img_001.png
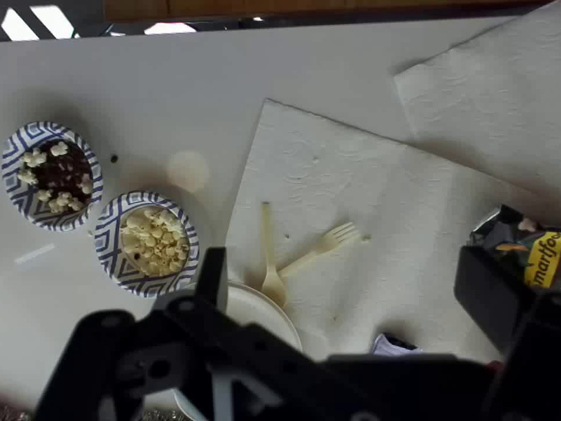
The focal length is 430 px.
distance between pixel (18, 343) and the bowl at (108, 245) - 27.7cm
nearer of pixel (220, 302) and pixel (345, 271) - Pixel (220, 302)
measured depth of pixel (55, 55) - 56.0cm
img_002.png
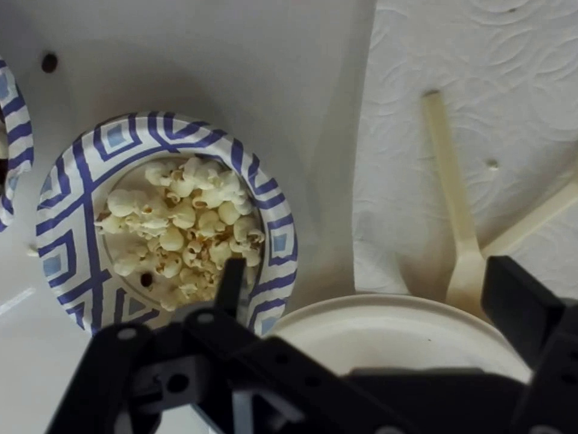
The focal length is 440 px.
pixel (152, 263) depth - 28.4cm
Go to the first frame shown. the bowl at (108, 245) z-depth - 59.0cm
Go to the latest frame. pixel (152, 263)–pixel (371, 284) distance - 13.9cm
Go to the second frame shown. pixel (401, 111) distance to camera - 24.5cm
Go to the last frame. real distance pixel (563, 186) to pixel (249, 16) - 19.5cm
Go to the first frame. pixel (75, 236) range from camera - 62.2cm
